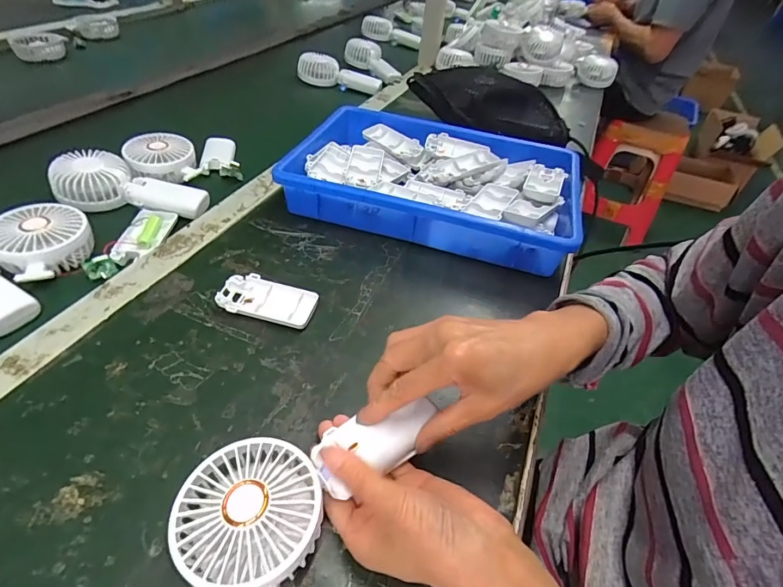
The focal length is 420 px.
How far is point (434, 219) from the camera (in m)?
0.54
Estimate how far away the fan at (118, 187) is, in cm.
52.7
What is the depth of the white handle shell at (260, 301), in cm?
41.9
